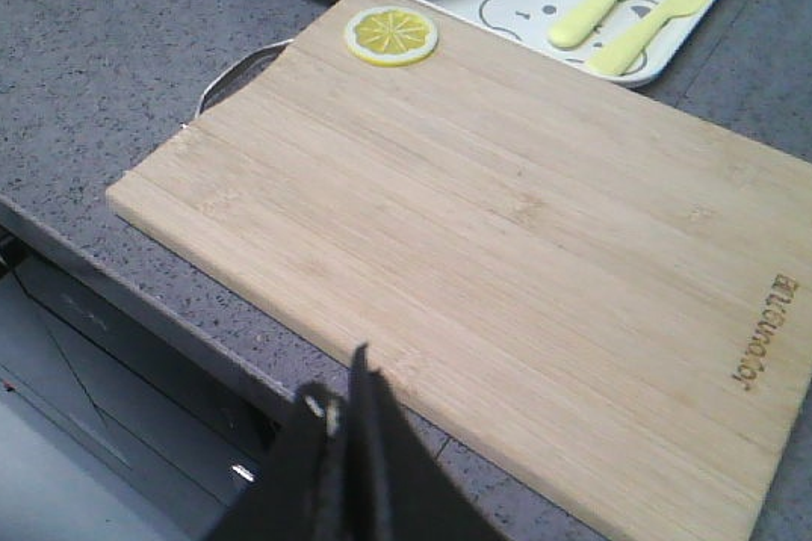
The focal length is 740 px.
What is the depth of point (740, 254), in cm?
36.2
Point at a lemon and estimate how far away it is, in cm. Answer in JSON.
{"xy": [384, 35], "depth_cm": 46.2}
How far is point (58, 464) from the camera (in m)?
1.146
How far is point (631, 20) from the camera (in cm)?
49.5
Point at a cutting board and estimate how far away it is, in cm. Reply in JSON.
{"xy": [572, 266], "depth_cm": 35.9}
